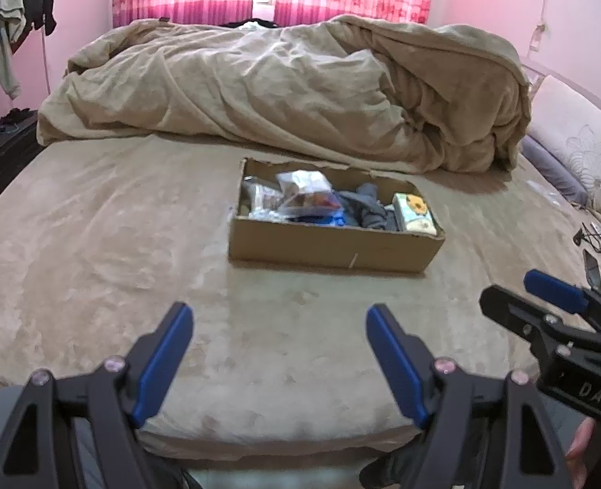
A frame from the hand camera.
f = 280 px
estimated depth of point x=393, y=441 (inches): 10.9
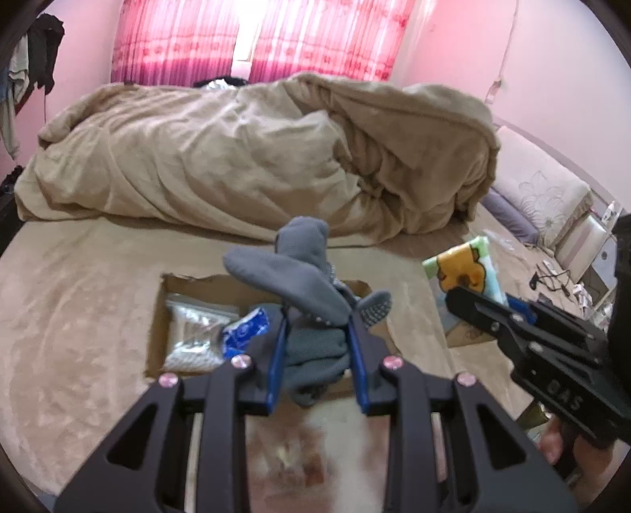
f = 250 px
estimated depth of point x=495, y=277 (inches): 4.5
